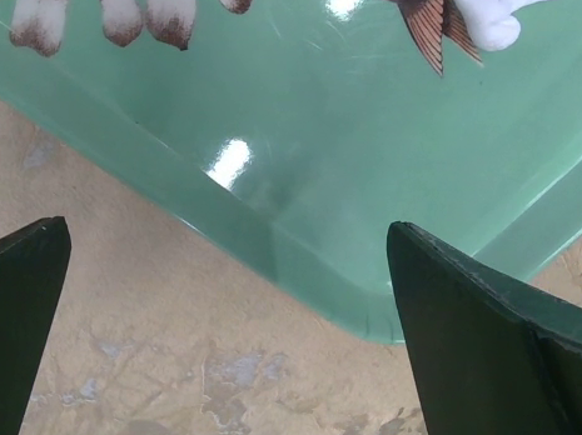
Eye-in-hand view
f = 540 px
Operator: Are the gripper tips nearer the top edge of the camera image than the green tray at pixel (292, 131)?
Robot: no
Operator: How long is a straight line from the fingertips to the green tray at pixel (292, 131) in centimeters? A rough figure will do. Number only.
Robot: 4
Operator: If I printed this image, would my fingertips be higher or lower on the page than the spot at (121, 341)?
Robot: higher
